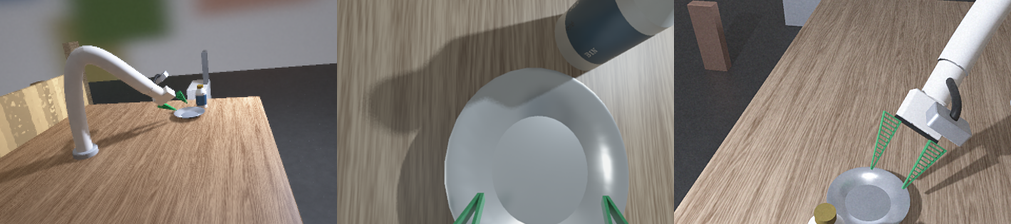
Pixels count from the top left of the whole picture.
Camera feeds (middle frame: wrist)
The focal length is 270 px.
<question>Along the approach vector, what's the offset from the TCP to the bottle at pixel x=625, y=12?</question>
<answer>Around 8.6 cm forward.</answer>
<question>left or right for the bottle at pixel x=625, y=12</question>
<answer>Right!</answer>
